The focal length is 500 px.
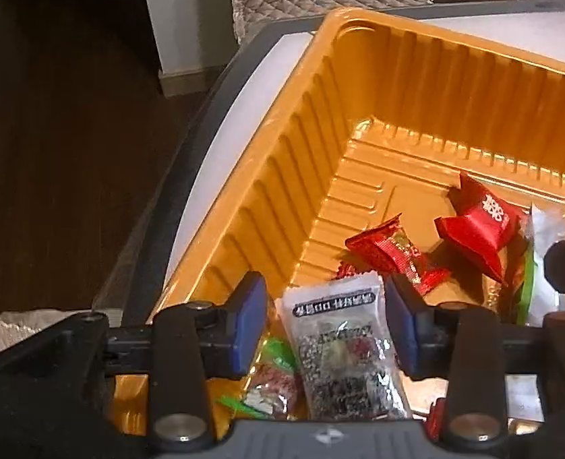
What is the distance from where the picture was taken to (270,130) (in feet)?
0.751

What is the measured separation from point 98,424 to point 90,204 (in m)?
1.260

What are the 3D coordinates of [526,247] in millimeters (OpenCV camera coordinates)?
(122, 12, 233)

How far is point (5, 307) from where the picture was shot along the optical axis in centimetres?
108.2

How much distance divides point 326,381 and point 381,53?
19.2 centimetres

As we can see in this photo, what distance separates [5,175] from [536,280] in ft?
4.674

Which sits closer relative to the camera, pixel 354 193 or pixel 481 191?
pixel 481 191

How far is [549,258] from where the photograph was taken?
0.535 ft

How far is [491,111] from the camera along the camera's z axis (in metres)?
0.280

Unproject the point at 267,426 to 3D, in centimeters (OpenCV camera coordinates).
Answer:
(-0.2, 2.7, 6.6)

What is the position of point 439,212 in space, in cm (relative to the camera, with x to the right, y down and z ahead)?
(8.9, -0.9, 27.7)

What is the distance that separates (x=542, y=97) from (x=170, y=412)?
0.275 meters

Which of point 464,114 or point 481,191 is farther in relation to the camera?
point 464,114

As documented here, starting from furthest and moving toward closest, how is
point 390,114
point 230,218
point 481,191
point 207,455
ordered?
point 390,114 → point 481,191 → point 230,218 → point 207,455

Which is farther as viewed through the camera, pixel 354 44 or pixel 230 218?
pixel 354 44

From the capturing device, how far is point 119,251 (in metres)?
1.160

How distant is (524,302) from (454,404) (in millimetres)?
175

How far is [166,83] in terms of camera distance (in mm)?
1403

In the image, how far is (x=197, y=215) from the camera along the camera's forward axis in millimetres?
287

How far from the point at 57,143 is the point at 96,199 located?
0.267m

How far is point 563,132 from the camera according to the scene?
0.268m

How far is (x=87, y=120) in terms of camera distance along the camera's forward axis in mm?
1389

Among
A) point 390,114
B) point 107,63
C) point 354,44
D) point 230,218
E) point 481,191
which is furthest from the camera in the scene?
point 107,63
